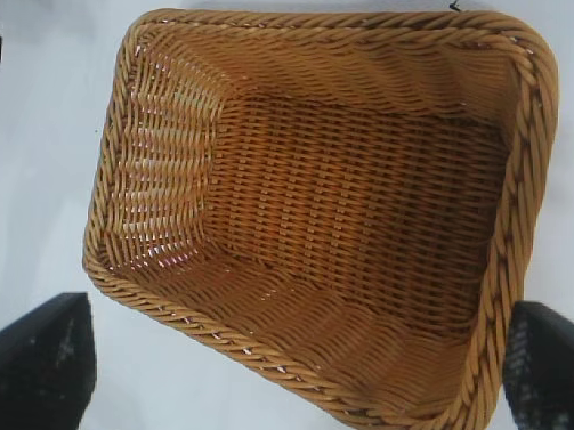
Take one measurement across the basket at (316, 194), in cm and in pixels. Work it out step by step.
True size ≈ 18.4 cm
Edges: (280, 383), (351, 14)
Apparent size = √((351 − 280)² + (383 − 14)²) = 376 px
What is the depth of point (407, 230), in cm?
34.3
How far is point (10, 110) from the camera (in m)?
0.61
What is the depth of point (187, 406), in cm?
43.3
